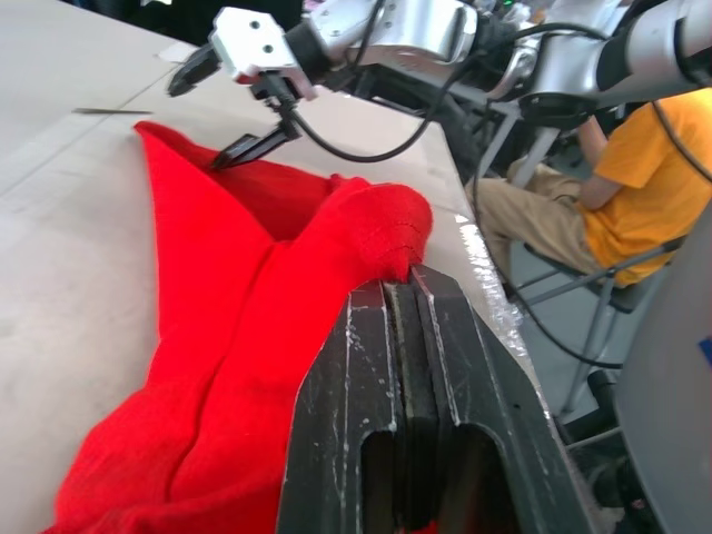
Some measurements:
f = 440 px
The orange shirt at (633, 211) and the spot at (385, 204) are 127.8 centimeters apart.
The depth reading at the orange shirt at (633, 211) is 114.8 centimeters.
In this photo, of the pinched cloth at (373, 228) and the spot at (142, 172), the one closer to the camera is the pinched cloth at (373, 228).
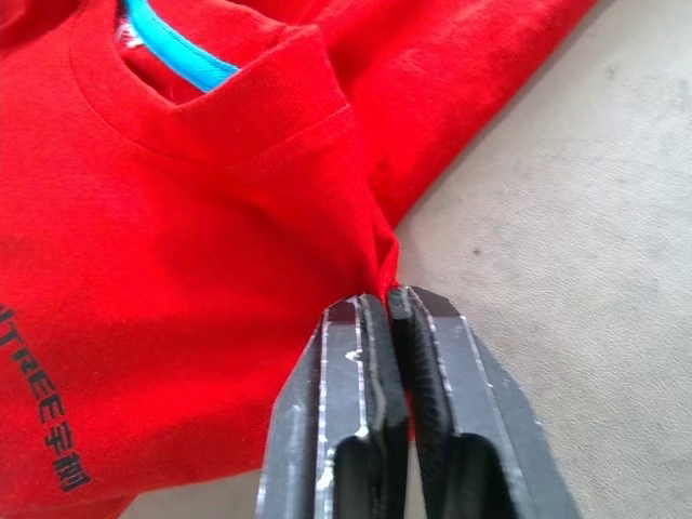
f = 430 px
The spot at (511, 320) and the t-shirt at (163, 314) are 8.7 centimeters apart.
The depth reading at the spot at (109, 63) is 12.7 centimeters.
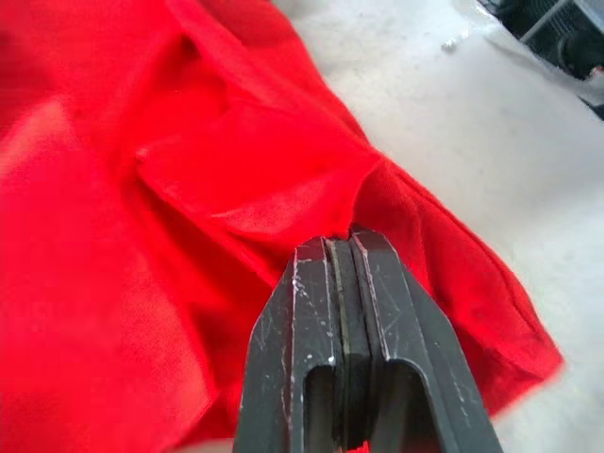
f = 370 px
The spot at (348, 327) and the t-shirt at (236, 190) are 6.3 centimeters apart.
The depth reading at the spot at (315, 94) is 14.1 centimeters.
